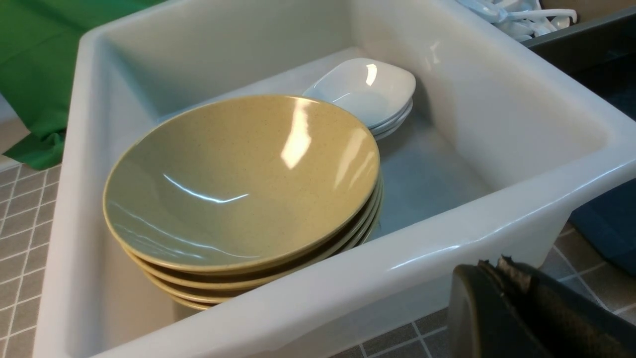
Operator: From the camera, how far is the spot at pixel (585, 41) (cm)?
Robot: 48.1 centimetres.
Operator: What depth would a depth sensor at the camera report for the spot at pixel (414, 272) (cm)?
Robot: 25.5 centimetres.
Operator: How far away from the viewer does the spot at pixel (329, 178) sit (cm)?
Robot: 41.5 centimetres.
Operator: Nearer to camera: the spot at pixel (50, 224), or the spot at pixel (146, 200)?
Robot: The spot at pixel (146, 200).
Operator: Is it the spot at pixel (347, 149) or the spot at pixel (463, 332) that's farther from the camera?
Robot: The spot at pixel (347, 149).
